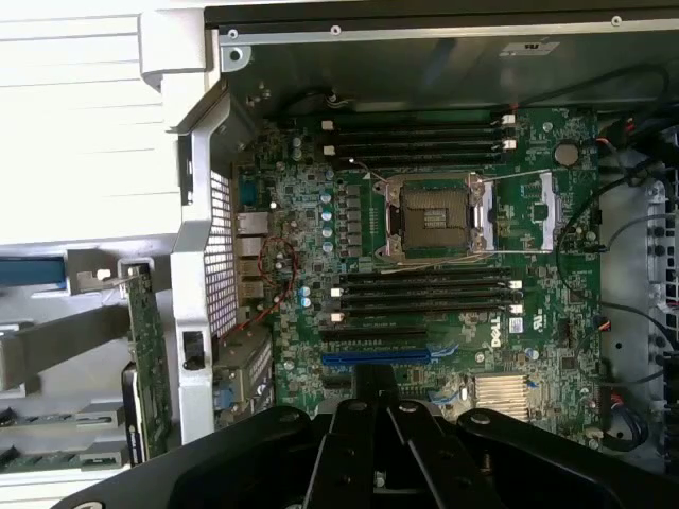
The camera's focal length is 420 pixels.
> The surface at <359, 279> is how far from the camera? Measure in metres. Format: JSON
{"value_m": 0.359}
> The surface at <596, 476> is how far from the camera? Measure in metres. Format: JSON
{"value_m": 0.080}
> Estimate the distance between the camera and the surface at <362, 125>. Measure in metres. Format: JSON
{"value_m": 0.357}
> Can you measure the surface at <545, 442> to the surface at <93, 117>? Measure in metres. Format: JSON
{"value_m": 0.416}
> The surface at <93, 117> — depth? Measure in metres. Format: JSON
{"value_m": 0.367}
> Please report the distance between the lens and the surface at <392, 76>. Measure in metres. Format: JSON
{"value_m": 0.277}
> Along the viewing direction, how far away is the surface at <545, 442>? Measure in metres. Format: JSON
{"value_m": 0.093}
